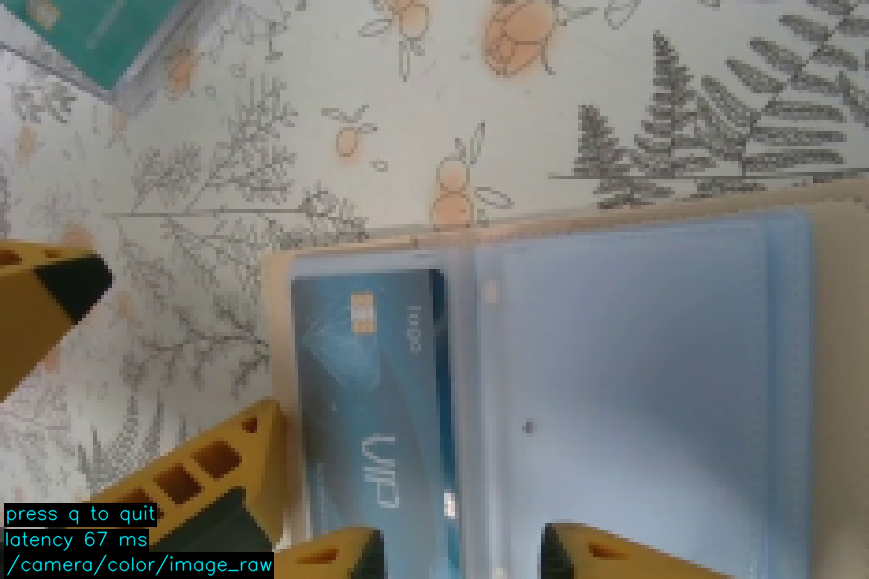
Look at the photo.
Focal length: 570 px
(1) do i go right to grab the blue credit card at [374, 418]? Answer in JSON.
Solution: {"result": false}
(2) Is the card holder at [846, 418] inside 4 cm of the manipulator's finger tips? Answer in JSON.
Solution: {"result": false}
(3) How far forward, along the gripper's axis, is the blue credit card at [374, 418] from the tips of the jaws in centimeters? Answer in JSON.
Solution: {"result_cm": 6.5}
